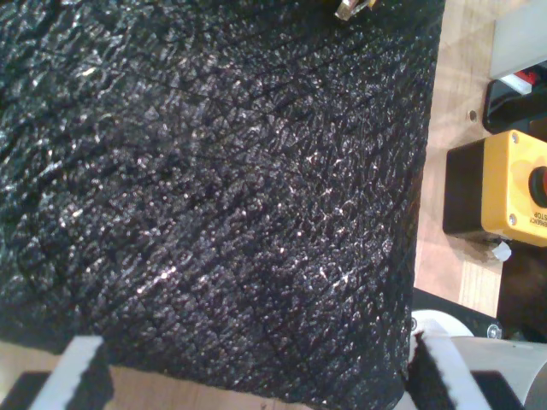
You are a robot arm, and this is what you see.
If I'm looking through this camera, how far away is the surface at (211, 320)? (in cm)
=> 20.2
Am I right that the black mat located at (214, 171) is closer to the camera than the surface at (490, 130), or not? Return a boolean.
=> True
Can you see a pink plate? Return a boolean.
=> False
